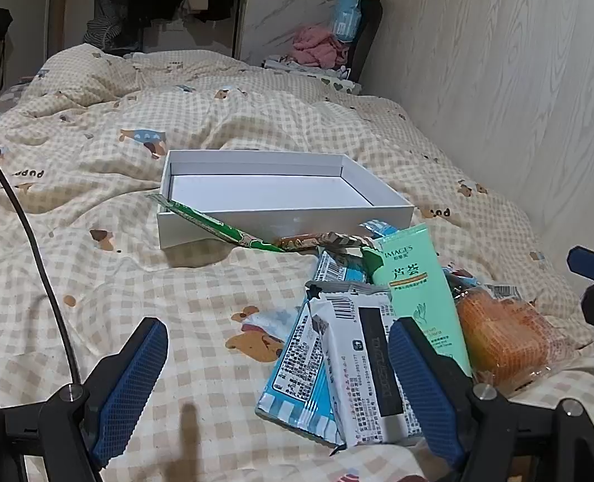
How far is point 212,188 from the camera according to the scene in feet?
1.391

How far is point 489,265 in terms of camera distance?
1.299 feet

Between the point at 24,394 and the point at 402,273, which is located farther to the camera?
the point at 402,273

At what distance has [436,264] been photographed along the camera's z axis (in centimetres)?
21.3

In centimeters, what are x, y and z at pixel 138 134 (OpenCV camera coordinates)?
(-21.9, -14.8, 42.5)

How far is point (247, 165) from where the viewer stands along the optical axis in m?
0.469

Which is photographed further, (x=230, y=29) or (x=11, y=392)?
(x=230, y=29)

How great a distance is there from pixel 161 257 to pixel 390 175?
36.9 cm

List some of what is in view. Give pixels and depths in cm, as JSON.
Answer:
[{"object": "white packet", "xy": [356, 371], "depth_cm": 15.0}, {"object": "green wrapper", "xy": [214, 224], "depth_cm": 25.0}, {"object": "bed", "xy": [8, 277], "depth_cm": 18.8}, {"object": "white box", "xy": [286, 224], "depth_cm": 31.3}]

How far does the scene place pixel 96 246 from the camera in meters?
0.257

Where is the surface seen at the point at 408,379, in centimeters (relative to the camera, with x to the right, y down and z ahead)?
(3.5, 4.3, 9.5)

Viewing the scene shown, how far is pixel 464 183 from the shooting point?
63.6cm

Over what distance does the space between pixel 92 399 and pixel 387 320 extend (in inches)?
5.82

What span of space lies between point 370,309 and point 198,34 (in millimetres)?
2744

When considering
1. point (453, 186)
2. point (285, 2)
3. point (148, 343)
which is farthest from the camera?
point (285, 2)

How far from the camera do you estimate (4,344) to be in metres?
0.145

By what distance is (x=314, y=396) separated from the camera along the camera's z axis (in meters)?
0.150

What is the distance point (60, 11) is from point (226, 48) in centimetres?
148.8
